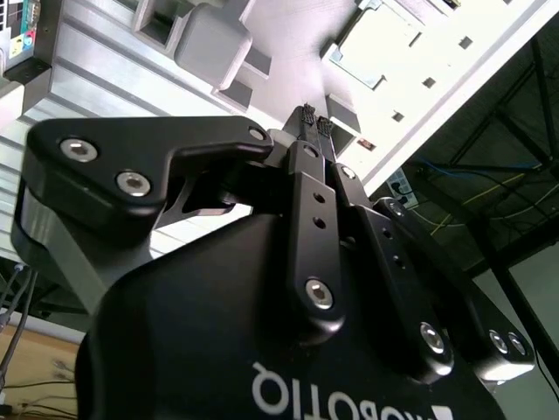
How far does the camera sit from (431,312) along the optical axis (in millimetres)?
85

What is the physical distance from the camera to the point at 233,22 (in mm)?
156

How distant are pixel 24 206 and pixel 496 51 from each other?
0.348 meters

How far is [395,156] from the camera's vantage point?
356 millimetres

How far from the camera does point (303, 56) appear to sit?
0.953 feet

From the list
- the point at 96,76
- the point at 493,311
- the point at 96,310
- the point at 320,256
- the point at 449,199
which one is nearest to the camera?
the point at 96,310

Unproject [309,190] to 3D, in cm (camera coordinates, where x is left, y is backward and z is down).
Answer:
(-0.9, -10.3, -0.5)

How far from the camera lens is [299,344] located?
0.069 meters

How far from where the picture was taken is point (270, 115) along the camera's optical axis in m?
0.327

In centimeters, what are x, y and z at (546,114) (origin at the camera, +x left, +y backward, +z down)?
(-73.1, -93.0, -25.7)

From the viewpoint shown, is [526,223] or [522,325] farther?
[526,223]

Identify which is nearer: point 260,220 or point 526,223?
point 260,220

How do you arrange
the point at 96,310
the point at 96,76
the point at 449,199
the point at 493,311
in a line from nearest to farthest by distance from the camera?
the point at 96,310 < the point at 493,311 < the point at 96,76 < the point at 449,199

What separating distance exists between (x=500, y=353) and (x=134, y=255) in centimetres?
9.5

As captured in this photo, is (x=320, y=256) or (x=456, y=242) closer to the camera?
(x=320, y=256)

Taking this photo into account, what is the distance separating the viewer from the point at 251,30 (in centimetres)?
27.4

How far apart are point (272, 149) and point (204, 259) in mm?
58

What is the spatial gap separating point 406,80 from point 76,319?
2225 millimetres

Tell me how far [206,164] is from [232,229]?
0.094ft

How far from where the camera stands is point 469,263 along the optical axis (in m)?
1.679

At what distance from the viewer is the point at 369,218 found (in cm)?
10.7

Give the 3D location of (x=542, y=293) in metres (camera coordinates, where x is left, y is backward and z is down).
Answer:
(-0.858, -1.106, 0.274)

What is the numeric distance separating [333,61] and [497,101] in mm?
1100
